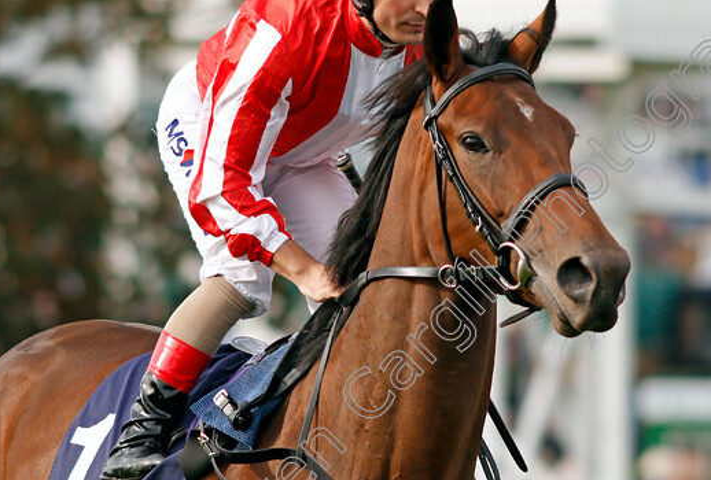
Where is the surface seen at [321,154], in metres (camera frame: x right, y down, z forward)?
(-0.09, -0.23, 8.04)

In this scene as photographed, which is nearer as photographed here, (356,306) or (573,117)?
(356,306)

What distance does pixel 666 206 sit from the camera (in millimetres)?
42427

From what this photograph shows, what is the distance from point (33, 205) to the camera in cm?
2218

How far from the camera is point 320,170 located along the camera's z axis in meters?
8.24

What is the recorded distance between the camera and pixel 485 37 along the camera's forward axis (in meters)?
6.75

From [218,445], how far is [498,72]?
124 centimetres

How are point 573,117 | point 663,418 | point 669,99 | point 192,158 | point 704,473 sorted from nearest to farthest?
point 192,158, point 669,99, point 573,117, point 704,473, point 663,418

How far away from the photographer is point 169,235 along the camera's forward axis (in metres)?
23.3

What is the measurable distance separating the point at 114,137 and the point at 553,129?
1739 centimetres

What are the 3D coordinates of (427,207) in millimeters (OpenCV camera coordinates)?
(153, -69, 6516)

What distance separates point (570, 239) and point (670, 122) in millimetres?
3831

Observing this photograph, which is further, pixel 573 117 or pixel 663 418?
pixel 663 418

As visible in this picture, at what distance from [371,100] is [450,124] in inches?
26.2

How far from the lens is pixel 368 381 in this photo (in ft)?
21.9

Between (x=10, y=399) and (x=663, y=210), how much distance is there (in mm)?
33423

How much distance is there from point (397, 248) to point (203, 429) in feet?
2.85

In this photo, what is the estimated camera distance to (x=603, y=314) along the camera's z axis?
5635 millimetres

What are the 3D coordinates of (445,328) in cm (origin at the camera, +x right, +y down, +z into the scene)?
(19, 19, 642)

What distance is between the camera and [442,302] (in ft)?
21.1

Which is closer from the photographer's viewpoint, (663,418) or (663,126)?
(663,126)

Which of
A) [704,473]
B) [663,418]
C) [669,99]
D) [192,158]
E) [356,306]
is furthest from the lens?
[663,418]

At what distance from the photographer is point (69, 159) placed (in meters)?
22.7
